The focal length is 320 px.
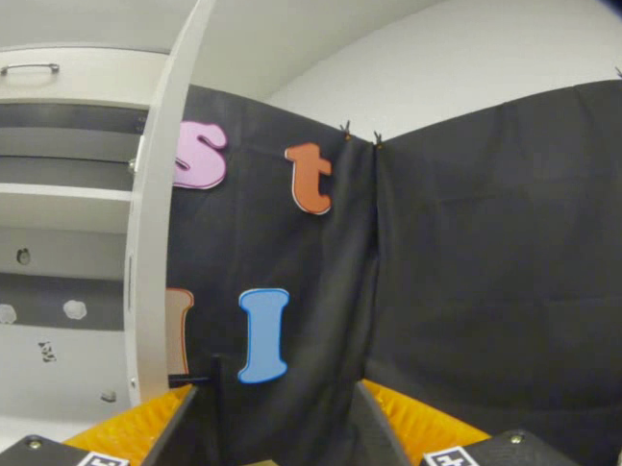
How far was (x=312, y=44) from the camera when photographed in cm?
157.6

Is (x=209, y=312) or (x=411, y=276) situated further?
(x=411, y=276)

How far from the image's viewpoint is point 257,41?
1515 mm

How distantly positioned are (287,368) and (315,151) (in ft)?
2.787

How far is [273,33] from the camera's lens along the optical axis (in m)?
1.454

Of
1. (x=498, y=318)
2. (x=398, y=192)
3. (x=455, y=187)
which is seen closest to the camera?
(x=498, y=318)

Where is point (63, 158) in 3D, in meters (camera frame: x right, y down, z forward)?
(-0.520, -0.202, 0.488)

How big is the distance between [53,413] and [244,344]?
0.564 m

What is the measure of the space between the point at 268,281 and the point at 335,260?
0.858 ft

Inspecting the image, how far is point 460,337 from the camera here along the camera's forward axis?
0.818 metres

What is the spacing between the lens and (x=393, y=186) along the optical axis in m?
1.150

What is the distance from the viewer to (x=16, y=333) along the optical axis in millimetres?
374

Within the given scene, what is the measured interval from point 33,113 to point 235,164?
61.7 centimetres

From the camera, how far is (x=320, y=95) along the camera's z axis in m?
1.656

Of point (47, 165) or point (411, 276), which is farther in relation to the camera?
point (411, 276)

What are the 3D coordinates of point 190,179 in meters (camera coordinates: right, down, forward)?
(-0.319, -0.170, 0.772)

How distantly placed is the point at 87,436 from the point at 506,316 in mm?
945

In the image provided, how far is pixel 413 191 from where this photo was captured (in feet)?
3.543

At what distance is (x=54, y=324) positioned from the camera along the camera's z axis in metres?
0.436

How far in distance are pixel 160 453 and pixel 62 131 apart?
57.4 cm

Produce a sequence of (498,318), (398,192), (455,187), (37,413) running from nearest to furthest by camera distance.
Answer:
(37,413) < (498,318) < (455,187) < (398,192)

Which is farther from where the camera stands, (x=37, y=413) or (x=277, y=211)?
(x=277, y=211)

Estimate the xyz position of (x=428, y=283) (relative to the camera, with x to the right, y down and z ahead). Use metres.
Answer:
(0.390, 0.181, 0.950)
